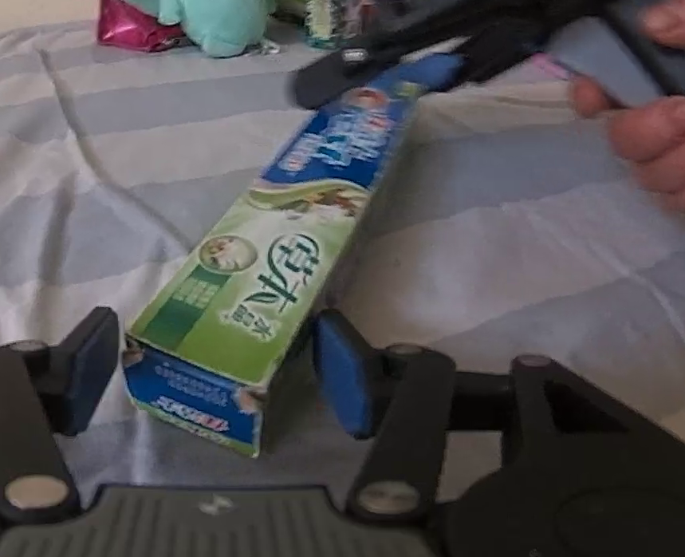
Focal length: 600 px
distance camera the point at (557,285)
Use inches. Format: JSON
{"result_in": 8.4}
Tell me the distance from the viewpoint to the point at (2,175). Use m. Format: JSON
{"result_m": 0.235}
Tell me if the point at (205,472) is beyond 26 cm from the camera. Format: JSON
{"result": false}
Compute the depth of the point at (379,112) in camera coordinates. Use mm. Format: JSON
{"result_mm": 224}
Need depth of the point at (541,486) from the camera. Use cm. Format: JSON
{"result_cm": 6.8}
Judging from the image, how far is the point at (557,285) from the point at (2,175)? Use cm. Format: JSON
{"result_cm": 24.0}
